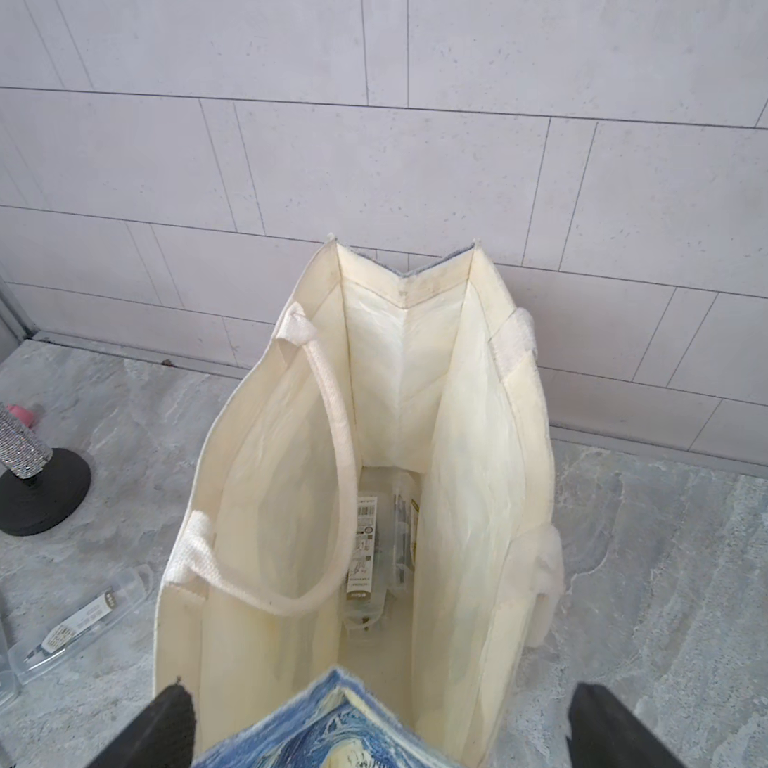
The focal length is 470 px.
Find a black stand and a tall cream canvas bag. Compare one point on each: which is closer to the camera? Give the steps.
Black stand: at (30, 505), depth: about 57.1 cm
Tall cream canvas bag: at (396, 376), depth: about 42.7 cm
Compare the depths: 42.7 < 57.1
Closer: tall cream canvas bag
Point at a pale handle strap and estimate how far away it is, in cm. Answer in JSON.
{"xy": [194, 558], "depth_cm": 22.9}
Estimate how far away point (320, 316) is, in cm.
36.4
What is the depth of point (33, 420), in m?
0.679
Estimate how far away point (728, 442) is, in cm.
57.7
